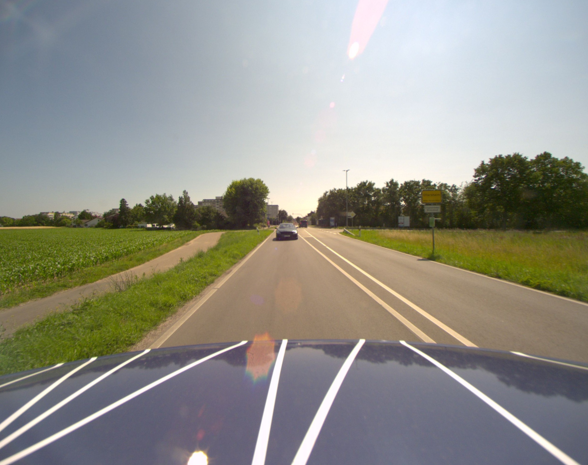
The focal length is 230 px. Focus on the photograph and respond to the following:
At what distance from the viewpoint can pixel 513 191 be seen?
39840 millimetres

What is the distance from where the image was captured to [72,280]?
8750 millimetres

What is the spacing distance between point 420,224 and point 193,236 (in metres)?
53.2

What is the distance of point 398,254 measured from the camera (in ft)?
39.1

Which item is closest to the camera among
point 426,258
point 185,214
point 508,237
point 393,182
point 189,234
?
point 426,258

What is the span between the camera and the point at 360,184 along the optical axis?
60.6 meters

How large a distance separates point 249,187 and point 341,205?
24422 mm

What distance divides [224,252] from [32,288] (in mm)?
6760

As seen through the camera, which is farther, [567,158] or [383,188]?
[383,188]

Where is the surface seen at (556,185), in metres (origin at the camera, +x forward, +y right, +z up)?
(38.71, 42.53, 7.65)

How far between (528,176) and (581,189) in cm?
664

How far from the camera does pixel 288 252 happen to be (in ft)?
41.1

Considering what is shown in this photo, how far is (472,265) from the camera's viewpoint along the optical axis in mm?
8037

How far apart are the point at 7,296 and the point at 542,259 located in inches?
1012

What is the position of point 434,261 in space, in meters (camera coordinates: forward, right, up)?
(9.69, 5.76, -1.18)

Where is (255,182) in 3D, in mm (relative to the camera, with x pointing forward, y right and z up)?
(59303, -10348, 13140)

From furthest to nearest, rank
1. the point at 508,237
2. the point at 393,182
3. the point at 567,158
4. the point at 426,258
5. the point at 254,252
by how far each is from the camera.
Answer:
the point at 393,182 → the point at 567,158 → the point at 508,237 → the point at 254,252 → the point at 426,258

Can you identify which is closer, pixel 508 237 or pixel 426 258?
pixel 426 258

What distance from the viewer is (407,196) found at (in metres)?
57.5

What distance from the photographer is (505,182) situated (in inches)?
1599

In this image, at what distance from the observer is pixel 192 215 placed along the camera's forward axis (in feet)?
243

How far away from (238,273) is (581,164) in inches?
2367

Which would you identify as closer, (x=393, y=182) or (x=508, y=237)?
(x=508, y=237)
